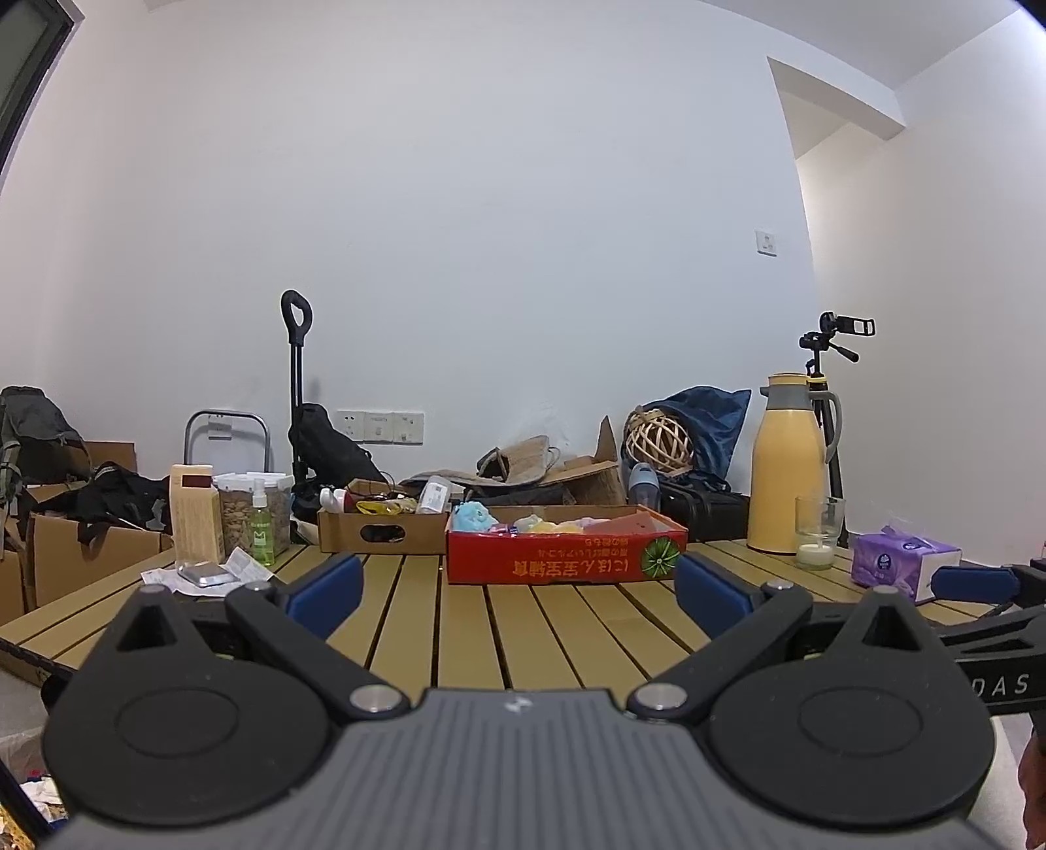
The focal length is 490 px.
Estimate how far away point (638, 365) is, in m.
1.437
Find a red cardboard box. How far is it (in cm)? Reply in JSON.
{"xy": [626, 556], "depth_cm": 62.3}
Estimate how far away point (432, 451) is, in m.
1.362
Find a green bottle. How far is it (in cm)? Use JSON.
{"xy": [263, 550], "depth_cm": 63.2}
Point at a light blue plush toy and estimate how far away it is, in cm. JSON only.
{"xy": [470, 514], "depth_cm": 68.6}
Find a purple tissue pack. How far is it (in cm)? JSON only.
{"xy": [906, 561], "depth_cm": 44.1}
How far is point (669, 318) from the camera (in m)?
1.450
